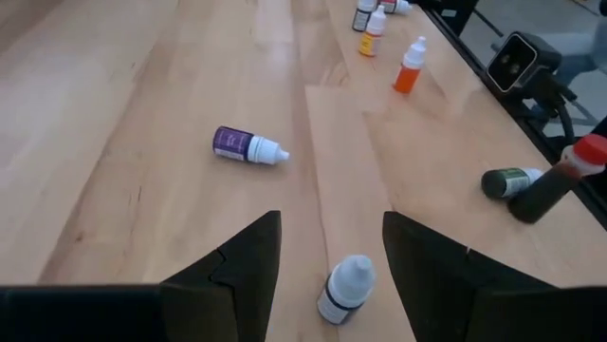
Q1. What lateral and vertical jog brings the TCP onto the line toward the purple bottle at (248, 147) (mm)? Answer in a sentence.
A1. Translate 48 millimeters to the left and 2 millimeters up.

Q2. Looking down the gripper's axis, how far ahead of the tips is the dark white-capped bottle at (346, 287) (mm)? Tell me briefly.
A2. Still 7 millimeters.

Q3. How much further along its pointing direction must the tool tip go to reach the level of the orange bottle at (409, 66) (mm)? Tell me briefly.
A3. The orange bottle at (409, 66): 199 millimeters.

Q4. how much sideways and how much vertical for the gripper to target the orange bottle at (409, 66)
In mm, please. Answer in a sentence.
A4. Correction is 83 millimeters to the right and 52 millimeters up.

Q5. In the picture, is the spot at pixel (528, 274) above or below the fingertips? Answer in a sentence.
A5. The spot at pixel (528, 274) appears below the fingertips in the picture.

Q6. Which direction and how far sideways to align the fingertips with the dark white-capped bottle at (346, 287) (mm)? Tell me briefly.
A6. Best guess: 7 millimeters to the right.

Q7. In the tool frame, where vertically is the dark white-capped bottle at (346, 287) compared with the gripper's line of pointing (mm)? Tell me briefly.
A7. Looks like 33 millimeters down.

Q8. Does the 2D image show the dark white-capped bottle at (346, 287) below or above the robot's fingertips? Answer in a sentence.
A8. The dark white-capped bottle at (346, 287) appears below the robot's fingertips in the 2D image.

